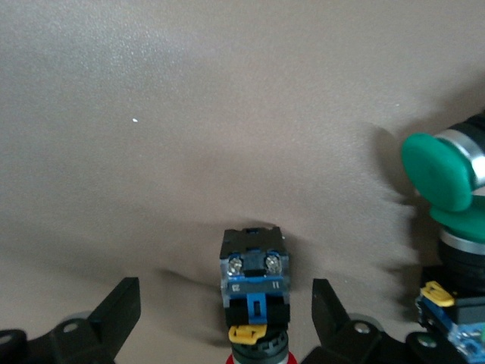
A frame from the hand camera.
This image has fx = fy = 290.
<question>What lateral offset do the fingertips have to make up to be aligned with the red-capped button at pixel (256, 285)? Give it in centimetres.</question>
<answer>right by 1.5 cm</answer>
